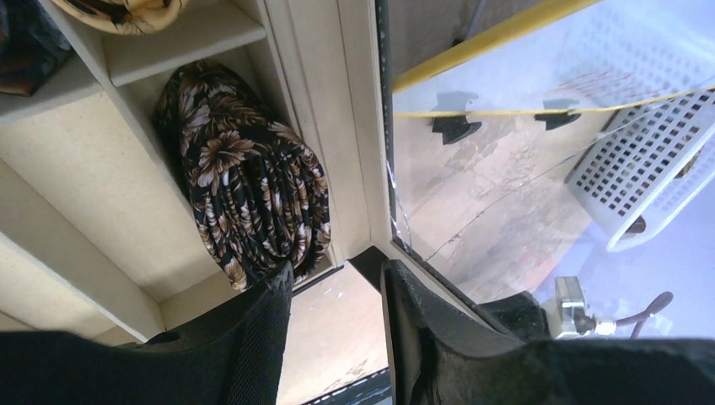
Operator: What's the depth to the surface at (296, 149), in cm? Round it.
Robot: 15 cm.
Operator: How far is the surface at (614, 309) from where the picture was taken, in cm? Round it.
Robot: 76 cm.
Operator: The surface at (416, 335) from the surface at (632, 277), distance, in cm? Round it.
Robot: 85 cm.
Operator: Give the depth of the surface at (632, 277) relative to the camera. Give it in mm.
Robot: 730 mm.
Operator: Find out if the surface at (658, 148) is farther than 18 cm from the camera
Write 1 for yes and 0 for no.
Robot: 1
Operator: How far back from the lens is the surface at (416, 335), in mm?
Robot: 78 mm.
